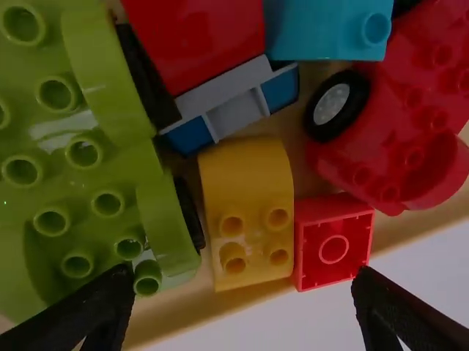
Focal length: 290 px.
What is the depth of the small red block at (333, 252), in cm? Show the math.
Real span ≈ 3.7 cm
Opposite edges: (332, 284), (335, 195)
Apparent span = sqrt((335 - 332)^2 + (284 - 195)^2) = 89 px
Depth = focal length * real span / apparent span = 290 * 3.7 / 89 = 12.1 cm
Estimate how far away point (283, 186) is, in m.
0.102
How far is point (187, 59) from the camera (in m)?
0.079
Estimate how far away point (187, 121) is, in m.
0.090
